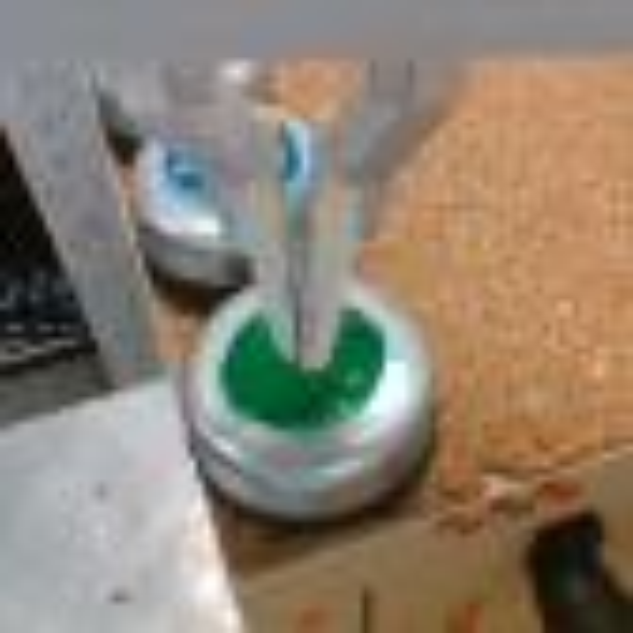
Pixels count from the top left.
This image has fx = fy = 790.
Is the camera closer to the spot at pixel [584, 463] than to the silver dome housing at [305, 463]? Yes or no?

no

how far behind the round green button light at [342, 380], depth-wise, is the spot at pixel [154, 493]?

roughly 49.0 centimeters

